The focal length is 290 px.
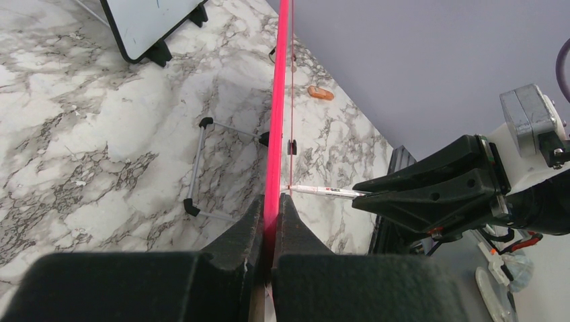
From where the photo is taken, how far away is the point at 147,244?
1.031ft

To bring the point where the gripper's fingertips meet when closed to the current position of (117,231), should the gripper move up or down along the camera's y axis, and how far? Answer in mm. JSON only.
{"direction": "down", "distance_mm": 51}

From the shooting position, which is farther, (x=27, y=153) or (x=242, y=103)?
(x=242, y=103)

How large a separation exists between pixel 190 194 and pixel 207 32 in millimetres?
334

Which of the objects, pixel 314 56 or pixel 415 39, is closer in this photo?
pixel 415 39

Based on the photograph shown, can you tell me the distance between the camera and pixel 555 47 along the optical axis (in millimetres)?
606

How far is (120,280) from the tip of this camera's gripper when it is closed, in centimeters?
11.8

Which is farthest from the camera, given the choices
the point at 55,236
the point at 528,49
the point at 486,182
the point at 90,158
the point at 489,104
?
the point at 489,104

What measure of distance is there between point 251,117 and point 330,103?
275mm

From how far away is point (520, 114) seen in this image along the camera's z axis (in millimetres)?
210

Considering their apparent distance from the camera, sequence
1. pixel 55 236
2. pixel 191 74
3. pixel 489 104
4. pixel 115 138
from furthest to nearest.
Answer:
pixel 489 104
pixel 191 74
pixel 115 138
pixel 55 236

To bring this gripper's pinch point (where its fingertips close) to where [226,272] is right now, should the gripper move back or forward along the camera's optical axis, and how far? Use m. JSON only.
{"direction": "back", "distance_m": 0.107}

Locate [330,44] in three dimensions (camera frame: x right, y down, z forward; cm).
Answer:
(11.4, -32.4, 78.5)

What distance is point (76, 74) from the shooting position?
1.145ft

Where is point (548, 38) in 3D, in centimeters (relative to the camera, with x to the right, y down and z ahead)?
(54.3, -26.3, 60.2)

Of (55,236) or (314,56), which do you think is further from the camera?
(314,56)

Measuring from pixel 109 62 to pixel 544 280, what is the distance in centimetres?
123.1

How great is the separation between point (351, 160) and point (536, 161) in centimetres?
45.1

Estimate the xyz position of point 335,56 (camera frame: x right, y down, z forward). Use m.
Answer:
(0.131, -0.296, 0.798)

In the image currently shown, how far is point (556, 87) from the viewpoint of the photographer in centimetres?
64.3

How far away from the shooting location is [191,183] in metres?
0.378

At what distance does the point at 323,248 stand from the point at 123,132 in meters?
0.351

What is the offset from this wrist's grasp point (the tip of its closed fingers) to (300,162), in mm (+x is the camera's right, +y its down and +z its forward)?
(31, -23, 397)

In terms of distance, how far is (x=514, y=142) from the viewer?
22.9 centimetres

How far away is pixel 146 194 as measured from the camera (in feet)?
1.107

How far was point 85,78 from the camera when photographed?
353 millimetres

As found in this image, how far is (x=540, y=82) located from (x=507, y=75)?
0.067 meters
